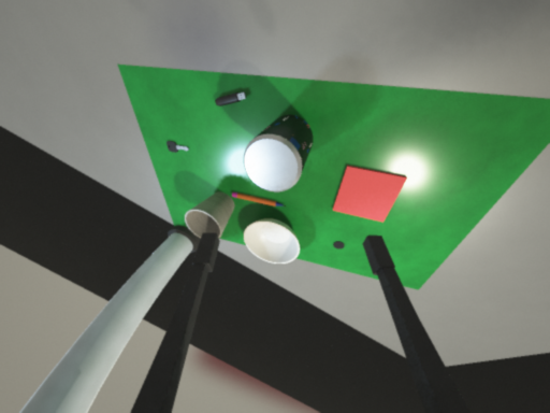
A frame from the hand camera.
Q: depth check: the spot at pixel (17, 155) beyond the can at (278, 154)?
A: yes
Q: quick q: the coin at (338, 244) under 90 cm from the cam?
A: yes
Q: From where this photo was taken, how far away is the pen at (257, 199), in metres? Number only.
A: 0.403
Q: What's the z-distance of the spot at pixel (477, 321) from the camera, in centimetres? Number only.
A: 43.9
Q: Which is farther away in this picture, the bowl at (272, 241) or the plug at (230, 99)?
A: bowl
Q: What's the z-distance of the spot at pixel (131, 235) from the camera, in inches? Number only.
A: 78.5
